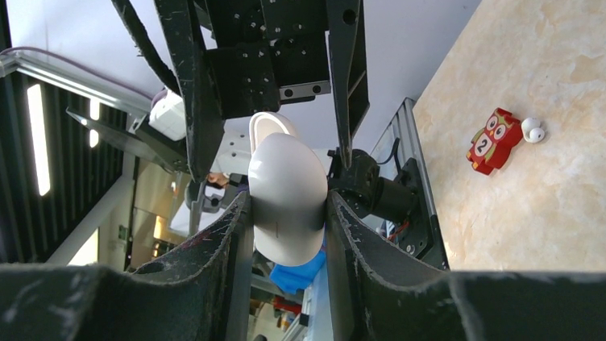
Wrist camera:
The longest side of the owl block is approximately 7cm.
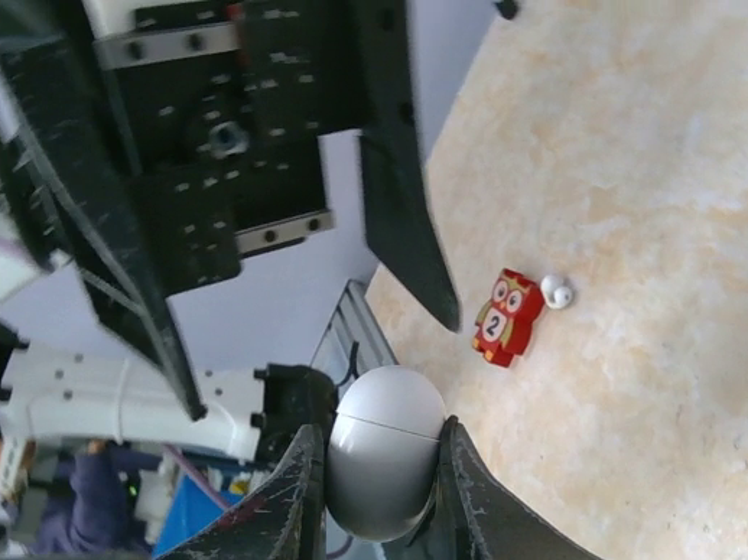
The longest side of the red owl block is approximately 7cm.
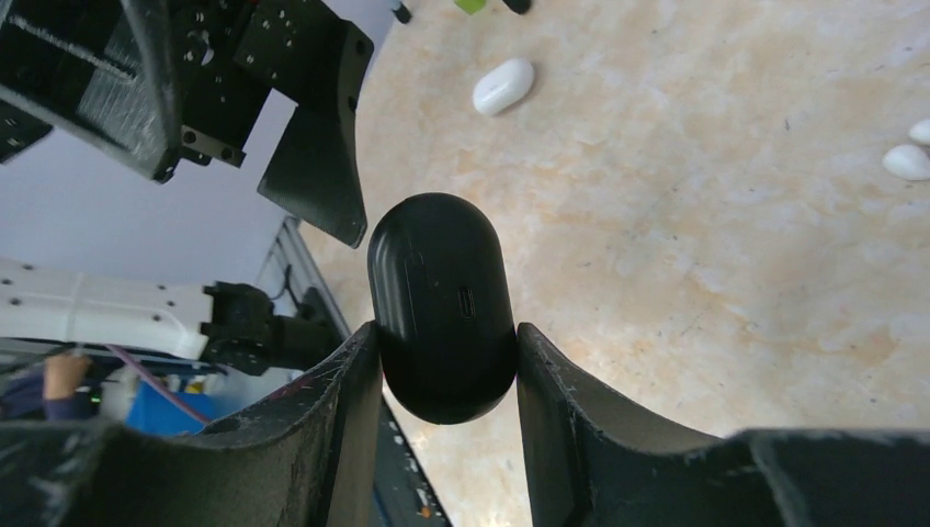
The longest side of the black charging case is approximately 6cm.
